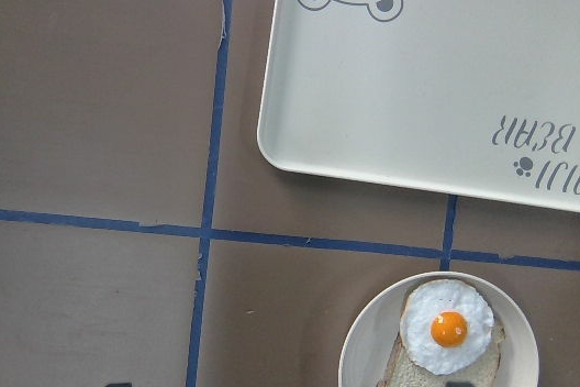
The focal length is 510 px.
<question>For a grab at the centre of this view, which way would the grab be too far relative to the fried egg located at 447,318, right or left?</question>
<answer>left</answer>
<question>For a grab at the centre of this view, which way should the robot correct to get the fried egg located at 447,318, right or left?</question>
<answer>right</answer>
